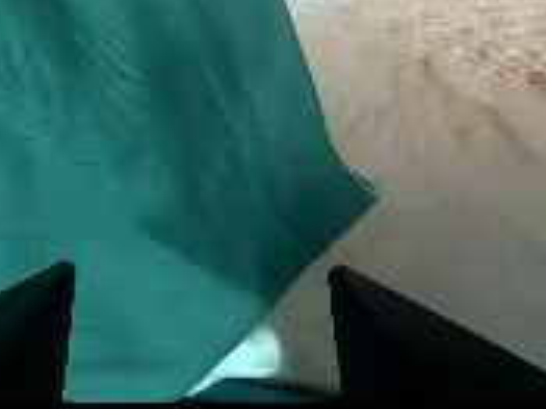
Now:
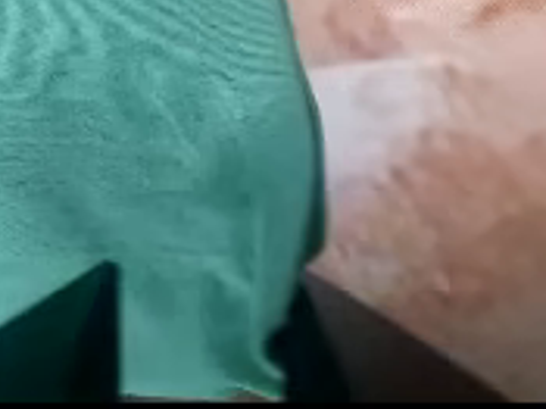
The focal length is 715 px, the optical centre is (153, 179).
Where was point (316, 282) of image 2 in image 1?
on the gripper
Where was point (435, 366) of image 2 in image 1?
on the gripper
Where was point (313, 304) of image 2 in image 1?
on the gripper
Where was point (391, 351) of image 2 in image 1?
on the gripper
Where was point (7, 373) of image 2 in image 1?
on the gripper
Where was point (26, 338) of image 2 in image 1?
on the gripper
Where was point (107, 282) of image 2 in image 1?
on the gripper
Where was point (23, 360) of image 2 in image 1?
on the gripper
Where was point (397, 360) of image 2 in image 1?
on the gripper
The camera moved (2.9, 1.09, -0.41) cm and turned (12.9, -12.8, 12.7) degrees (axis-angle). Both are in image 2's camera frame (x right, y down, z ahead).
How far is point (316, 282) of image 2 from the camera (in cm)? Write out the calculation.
Same point in image 1: it moves with the camera, so can't triangulate
Estimated depth ≈ 15.0 cm
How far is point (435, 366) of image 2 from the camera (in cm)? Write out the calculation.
Same point in image 1: it moves with the camera, so can't triangulate
Estimated depth ≈ 11.0 cm
